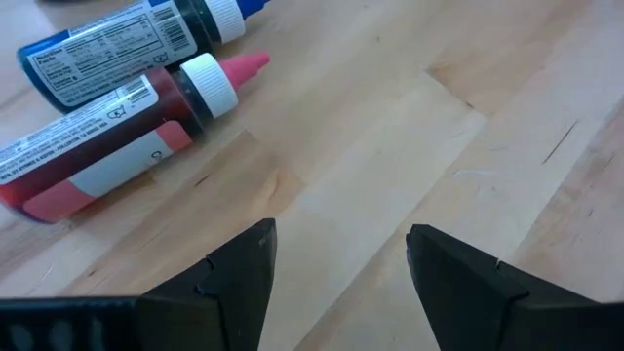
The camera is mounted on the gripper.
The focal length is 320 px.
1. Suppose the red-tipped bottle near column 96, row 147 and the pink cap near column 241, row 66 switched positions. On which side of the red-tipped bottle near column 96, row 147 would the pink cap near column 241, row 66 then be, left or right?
left
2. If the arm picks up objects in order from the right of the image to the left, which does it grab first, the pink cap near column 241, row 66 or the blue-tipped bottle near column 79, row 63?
the pink cap
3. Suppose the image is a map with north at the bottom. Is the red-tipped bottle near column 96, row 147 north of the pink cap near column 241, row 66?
yes
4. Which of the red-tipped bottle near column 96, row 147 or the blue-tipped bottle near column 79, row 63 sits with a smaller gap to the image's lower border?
the red-tipped bottle
